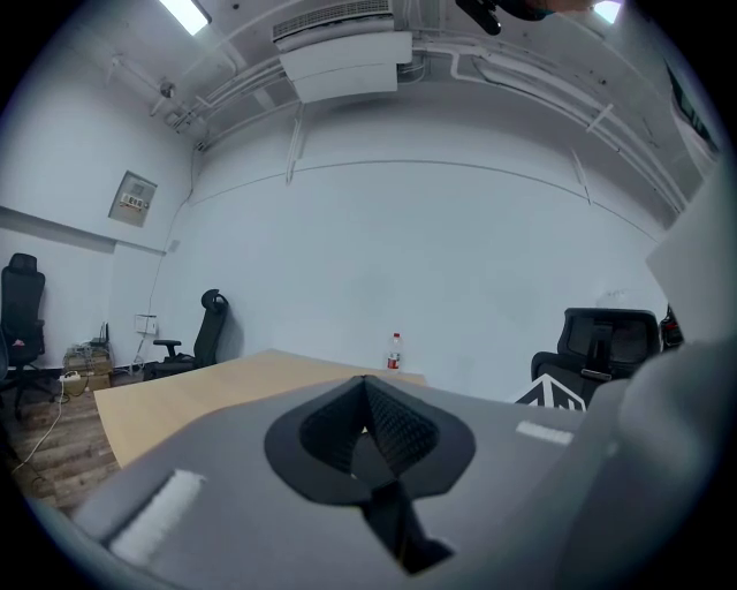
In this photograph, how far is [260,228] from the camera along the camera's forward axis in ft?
4.12

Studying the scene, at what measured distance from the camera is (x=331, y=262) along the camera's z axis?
1.11 meters

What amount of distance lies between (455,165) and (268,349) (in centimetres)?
190.6

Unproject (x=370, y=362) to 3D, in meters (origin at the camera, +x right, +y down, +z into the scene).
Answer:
(0.027, 0.422, 1.006)

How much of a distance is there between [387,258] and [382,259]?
2.9 cm

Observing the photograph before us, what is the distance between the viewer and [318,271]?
1.12m

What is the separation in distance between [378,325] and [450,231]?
0.75 meters

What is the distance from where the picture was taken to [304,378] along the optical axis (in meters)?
0.76

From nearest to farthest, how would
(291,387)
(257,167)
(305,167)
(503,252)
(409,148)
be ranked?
(291,387) → (503,252) → (409,148) → (305,167) → (257,167)

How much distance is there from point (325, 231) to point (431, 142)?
3.730ft

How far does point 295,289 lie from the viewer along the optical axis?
1.14 m

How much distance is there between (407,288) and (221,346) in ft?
5.25

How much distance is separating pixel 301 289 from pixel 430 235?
0.91m

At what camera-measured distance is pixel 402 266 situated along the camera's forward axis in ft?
3.38

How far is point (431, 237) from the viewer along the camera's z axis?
1.02 metres

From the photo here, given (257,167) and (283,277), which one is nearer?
(283,277)

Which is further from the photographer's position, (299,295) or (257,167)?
(257,167)

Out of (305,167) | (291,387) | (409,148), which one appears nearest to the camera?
(291,387)

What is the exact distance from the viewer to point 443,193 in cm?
103.1

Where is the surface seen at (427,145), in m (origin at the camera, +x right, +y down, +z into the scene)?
(0.497, -1.177, 1.104)

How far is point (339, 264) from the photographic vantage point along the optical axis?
3.617ft

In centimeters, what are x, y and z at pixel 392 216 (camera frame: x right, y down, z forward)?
(17.2, -50.1, 107.5)

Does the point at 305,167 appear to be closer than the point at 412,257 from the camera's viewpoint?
No
